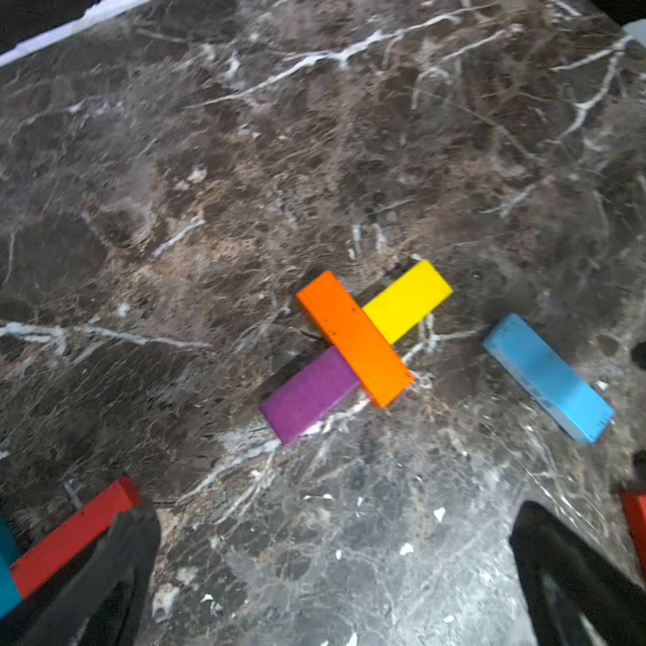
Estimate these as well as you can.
Find the left/right offset of the orange block at pixel <355, 338> relative to the tips of the gripper. I need it in cm.
Answer:
1.8 cm to the right
Is the purple block at pixel <309, 394> within 3 cm of the gripper's line of approach?
Answer:
no
Is the yellow block at pixel <407, 302> leftwards compared to the claw?
Answer:
no
Would the gripper still be short of the purple block at pixel <309, 394> after advancing 9 cm in the direction it points?
Answer:
yes
